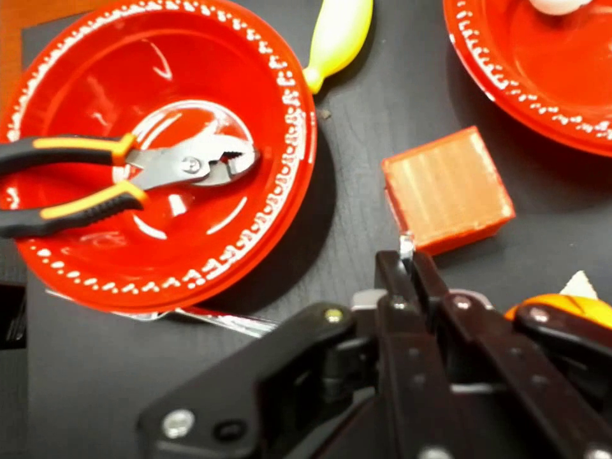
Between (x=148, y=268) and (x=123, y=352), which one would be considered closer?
(x=148, y=268)

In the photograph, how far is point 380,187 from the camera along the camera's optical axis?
27.4 cm

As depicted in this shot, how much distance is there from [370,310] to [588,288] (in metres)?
0.171

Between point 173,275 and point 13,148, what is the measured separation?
0.107m

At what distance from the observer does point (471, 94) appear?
27.6 cm

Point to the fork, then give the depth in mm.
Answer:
[406,245], 170 mm

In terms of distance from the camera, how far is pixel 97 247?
0.258 m

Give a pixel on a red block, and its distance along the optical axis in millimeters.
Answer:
(449, 185), 218 millimeters

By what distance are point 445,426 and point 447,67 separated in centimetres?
25.3

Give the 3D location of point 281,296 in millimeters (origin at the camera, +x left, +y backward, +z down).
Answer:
(14, -270, 39)

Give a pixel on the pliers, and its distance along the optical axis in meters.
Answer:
(192, 162), 0.265 meters

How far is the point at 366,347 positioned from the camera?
0.122m

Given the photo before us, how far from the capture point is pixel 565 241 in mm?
251

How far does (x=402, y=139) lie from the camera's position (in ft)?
0.910

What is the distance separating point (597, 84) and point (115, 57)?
28.0 cm

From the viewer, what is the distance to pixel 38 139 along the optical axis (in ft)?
0.813

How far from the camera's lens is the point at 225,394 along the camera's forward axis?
0.092 m

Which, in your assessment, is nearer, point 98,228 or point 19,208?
point 19,208

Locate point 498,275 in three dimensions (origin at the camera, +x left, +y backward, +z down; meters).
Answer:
(-0.105, -0.253, 0.025)

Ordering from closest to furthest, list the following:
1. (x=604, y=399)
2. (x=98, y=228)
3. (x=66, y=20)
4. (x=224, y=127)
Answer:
(x=604, y=399)
(x=98, y=228)
(x=224, y=127)
(x=66, y=20)
